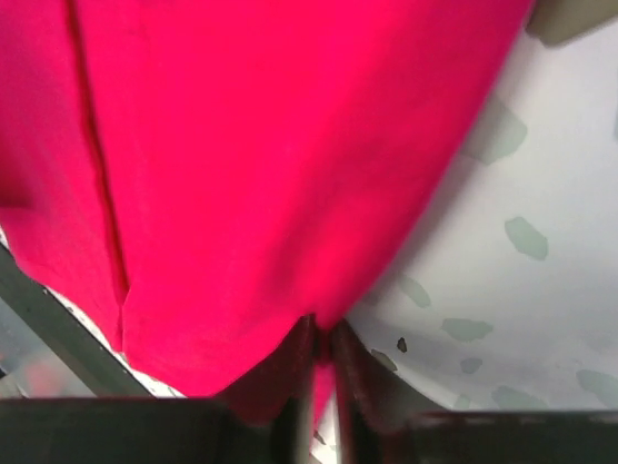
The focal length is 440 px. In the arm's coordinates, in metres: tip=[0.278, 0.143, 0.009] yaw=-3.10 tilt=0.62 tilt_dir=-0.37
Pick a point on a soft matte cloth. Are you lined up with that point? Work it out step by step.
Soft matte cloth: at (208, 169)
Going straight down, the gripper lands at: (322, 326)
Gap right in the picture ≈ -0.043 m
Gap up in the picture ≈ 0.046 m
Picture right, in the arm's axes = (cos(yaw), sin(yaw)) = (cos(-3.10), sin(-3.10)) = (-0.999, -0.042)
Picture up, in the arm's axes = (-sin(yaw), cos(yaw)) = (0.042, -0.999)
Move = gap right × picture right + gap up × picture up = -0.043 × (-0.999, -0.042) + 0.046 × (0.042, -0.999) = (0.045, -0.044) m
New position = tip + move = (0.278, 0.143) + (0.045, -0.044) = (0.323, 0.099) m
Length of the move = √(0.045² + (-0.044)²) = 0.063 m
Lined up (within 0.02 m)? 0.063 ≥ 0.02, so no
